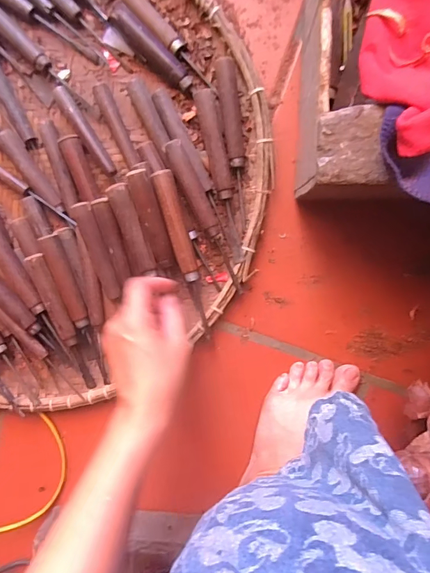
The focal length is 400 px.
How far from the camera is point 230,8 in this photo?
43.6 centimetres

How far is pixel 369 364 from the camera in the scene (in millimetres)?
466

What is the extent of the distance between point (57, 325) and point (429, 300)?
419mm

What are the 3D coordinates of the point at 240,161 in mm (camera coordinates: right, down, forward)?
(27, -134, 436)

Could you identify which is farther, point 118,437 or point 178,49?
point 178,49

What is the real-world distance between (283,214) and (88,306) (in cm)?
24.1

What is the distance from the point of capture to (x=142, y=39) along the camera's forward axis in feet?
1.379

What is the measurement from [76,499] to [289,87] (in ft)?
1.469

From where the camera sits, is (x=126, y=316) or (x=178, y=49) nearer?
(x=126, y=316)

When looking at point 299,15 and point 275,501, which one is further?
point 299,15

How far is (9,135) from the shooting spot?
44.0 centimetres

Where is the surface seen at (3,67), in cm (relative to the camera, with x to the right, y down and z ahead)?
(-23.0, -23.8, 44.6)

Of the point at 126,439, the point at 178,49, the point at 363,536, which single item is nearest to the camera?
the point at 363,536

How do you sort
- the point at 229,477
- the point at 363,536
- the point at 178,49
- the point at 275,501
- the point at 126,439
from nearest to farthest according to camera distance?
the point at 363,536, the point at 275,501, the point at 126,439, the point at 178,49, the point at 229,477

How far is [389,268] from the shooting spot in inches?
17.93

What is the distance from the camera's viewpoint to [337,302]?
463 mm

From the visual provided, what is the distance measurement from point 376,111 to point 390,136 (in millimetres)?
34

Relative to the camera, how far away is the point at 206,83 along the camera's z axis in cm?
44.0

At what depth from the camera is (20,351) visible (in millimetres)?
479

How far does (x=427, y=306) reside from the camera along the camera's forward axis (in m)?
0.451

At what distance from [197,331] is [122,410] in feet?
0.466

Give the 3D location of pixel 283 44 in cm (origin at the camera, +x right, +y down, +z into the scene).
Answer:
(7.3, -25.7, 43.7)

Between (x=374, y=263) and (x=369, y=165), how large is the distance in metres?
0.164
